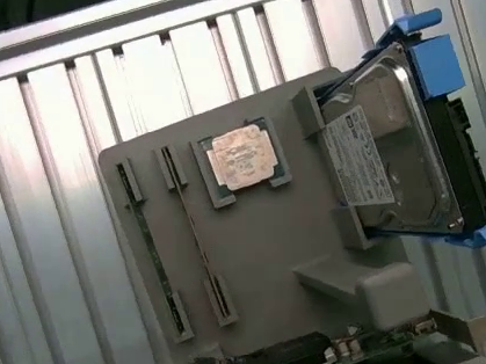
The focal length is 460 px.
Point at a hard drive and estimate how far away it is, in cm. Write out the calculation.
Position in the image: (400, 154)
Opposite edges: (369, 60), (429, 234)
Size in pixels = sqrt((429 - 369)^2 + (234 - 60)^2) = 184 px
Physical size: about 10.3 cm
Distance from the camera = focal length * physical size / size in pixels = 460 * 10.3 / 184 = 25.8 cm
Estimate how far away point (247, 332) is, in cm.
36.6
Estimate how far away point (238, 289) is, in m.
0.366
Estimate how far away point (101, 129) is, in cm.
37.1
